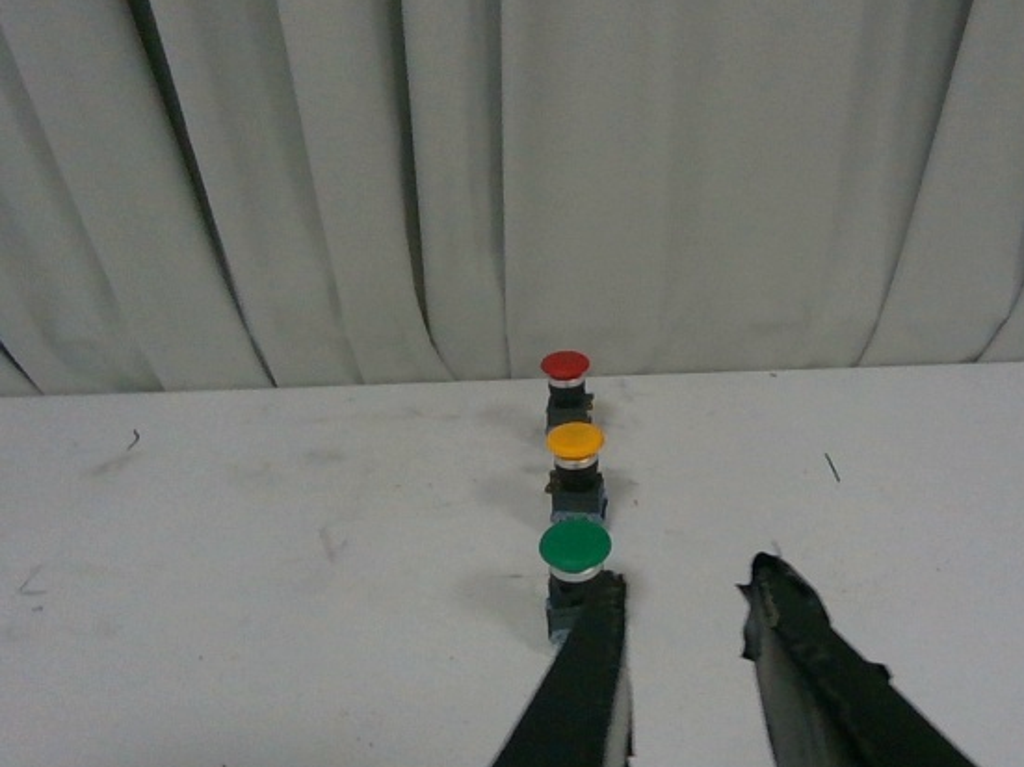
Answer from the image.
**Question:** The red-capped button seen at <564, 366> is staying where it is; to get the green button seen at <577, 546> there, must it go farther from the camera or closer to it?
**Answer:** farther

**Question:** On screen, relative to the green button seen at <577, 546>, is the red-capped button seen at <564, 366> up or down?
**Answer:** up

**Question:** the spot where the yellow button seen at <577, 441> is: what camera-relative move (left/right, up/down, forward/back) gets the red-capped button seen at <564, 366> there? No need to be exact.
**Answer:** right: 1 cm, down: 5 cm, back: 9 cm

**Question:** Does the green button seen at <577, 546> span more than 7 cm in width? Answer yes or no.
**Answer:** no

